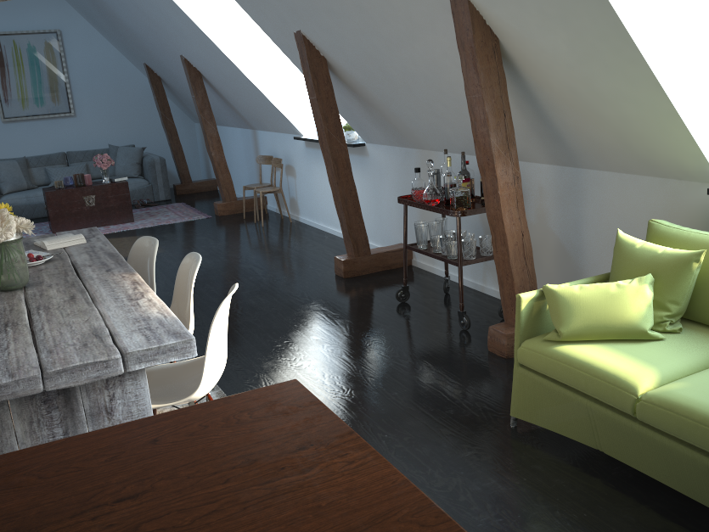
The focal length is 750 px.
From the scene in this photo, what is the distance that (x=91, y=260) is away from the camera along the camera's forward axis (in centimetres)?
362

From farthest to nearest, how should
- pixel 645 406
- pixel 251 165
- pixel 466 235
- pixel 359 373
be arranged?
pixel 251 165 > pixel 466 235 > pixel 359 373 > pixel 645 406

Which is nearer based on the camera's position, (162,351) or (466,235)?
(162,351)

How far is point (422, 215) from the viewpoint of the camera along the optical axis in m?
5.86

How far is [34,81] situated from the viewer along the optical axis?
10.7 meters

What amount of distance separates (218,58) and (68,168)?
3863mm

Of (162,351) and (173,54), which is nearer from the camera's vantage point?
(162,351)

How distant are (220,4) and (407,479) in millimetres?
6728

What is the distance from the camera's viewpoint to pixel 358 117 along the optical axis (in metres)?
6.09

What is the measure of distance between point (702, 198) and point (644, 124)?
455 millimetres

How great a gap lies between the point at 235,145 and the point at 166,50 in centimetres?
160

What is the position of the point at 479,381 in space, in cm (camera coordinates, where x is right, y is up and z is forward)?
(63, -59, 380)

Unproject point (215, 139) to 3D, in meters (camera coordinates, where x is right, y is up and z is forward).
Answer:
(-1.62, 1.48, 8.87)

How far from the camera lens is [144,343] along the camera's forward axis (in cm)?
240

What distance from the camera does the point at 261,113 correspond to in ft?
27.1

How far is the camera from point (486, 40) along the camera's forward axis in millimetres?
3611

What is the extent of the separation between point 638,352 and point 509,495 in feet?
2.40

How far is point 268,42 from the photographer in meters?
7.45

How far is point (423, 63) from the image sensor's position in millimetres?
4442

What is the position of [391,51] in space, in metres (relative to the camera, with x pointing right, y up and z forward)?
(0.23, 1.31, 4.61)

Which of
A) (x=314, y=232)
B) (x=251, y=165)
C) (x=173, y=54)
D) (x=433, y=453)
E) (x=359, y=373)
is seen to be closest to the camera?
(x=433, y=453)

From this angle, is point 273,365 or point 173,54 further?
point 173,54

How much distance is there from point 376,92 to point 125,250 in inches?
136
